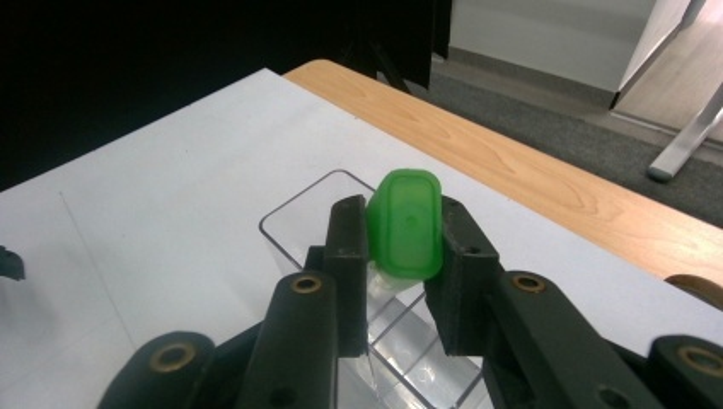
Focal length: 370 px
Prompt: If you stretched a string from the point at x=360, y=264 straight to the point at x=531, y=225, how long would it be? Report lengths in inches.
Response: approximately 10.9 in

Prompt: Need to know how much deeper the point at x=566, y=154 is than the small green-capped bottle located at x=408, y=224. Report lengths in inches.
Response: approximately 53.3 in

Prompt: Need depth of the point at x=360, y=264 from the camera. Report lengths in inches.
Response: approximately 3.1 in

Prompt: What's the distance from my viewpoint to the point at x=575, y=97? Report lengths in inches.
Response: approximately 66.4 in

